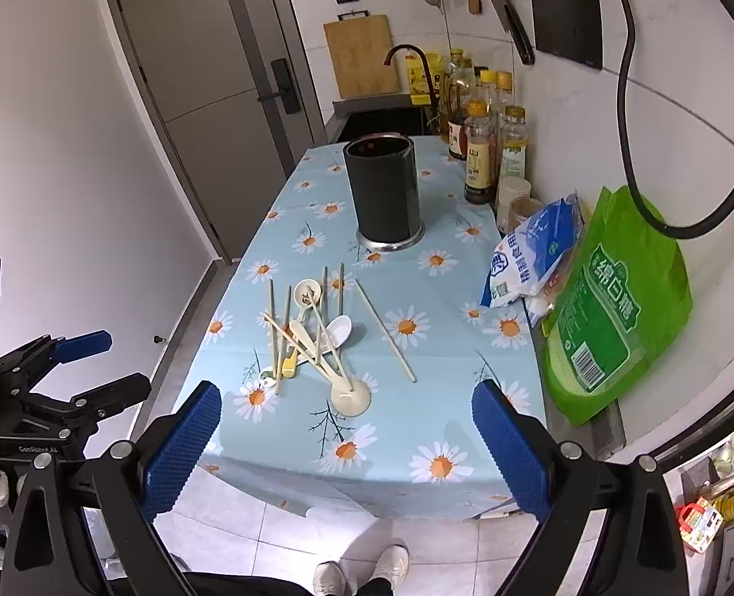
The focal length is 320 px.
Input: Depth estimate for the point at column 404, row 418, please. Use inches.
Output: 12.9 in
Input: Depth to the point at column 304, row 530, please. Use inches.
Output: 36.6 in
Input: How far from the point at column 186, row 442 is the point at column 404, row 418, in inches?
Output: 11.0 in
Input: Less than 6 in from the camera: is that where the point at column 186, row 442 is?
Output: yes
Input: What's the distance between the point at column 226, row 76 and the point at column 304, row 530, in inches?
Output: 76.8 in
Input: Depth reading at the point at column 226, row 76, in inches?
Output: 43.9 in
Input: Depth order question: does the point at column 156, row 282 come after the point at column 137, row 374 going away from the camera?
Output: yes
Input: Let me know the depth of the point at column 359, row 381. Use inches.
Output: 14.0 in
